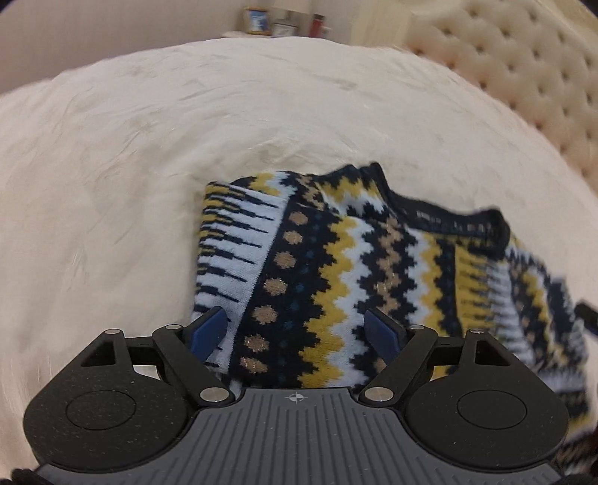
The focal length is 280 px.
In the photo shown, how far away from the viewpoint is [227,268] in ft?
0.463

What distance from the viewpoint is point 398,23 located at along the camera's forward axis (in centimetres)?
94.5

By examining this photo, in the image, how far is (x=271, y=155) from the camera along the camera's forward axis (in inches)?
8.85

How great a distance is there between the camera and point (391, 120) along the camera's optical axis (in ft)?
1.184

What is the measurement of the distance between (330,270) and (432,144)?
1.001 feet

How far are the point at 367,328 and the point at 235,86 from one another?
0.329 metres

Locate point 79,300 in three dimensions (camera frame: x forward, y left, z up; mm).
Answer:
(113, 113, -26)

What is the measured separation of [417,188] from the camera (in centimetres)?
25.2

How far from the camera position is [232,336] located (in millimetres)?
125

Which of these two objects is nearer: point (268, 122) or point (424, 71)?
point (268, 122)

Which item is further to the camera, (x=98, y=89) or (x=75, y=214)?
(x=98, y=89)

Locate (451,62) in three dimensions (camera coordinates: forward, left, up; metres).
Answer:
(0.910, -0.684, 0.840)

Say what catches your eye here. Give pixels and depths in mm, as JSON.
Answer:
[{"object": "small knit sweater", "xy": [336, 269], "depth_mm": 154}, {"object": "cream bedspread", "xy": [150, 149], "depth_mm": 196}]

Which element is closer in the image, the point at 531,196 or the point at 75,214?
the point at 75,214

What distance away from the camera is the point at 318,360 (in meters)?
0.125

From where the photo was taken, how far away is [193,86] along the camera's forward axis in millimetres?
290

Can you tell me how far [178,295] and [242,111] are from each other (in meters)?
0.218
